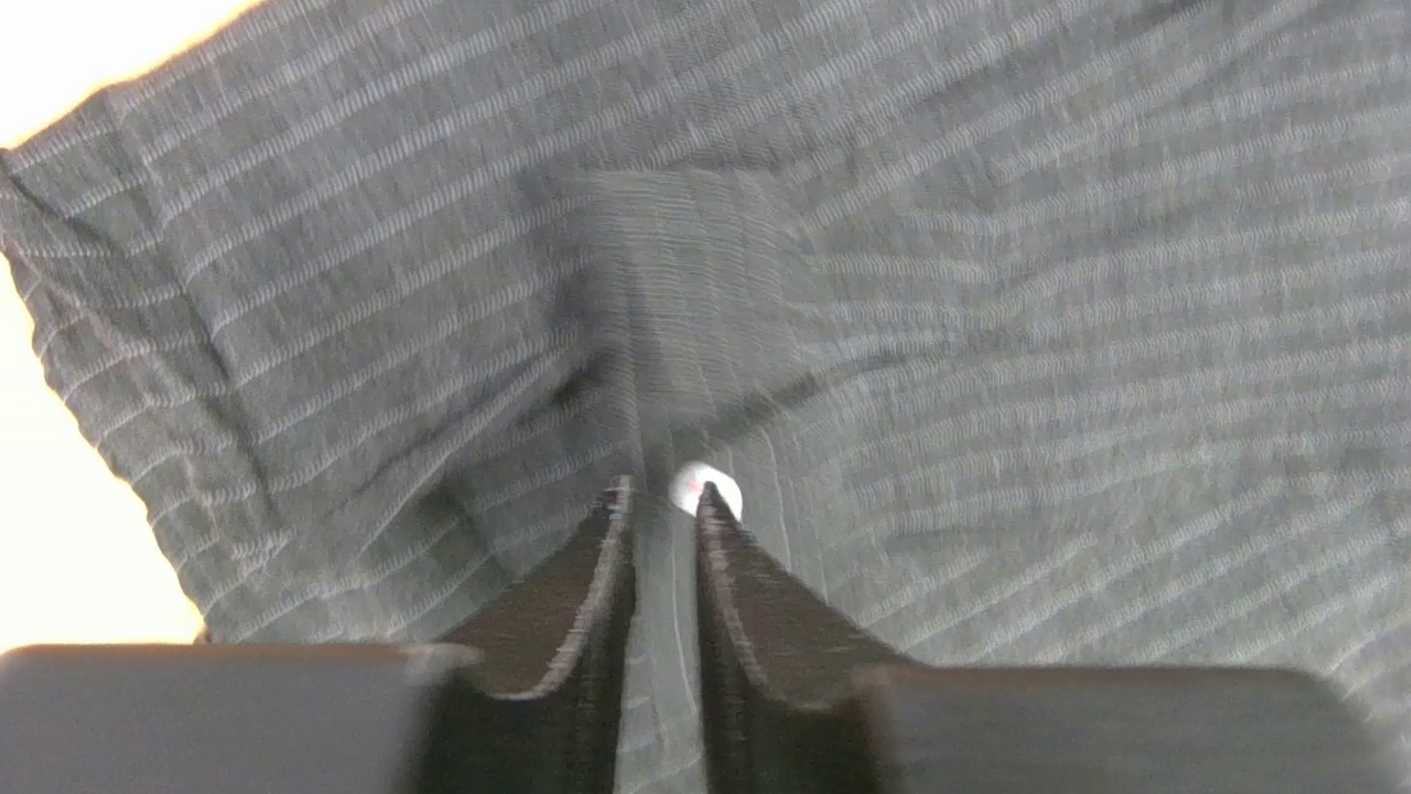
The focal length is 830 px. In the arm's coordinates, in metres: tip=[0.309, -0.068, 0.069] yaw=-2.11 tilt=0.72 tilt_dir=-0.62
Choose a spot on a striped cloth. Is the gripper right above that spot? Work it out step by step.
Striped cloth: pixel (948, 225)
Where the gripper would land: (649, 438)
Gap right in the image ≈ 0.072 m
Gap up in the image ≈ 0.053 m
Image right, in the arm's axes = (cos(yaw), sin(yaw)) = (cos(-2.11), sin(-2.11)) = (-0.513, -0.858)
Image up, in the arm's axes = (-sin(yaw), cos(yaw)) = (0.858, -0.513)
Move = gap right * image right + gap up * image up = 0.072 * (-0.513, -0.858) + 0.053 * (0.858, -0.513) = (0.009, -0.089) m
Target = tip + move = (0.309, -0.068) + (0.009, -0.089) = (0.318, -0.157) m
Length of the move = sqrt(0.009^2 + (-0.089)^2) = 0.089 m
Lined up (within 0.02 m)? 0.089 >= 0.02, so no
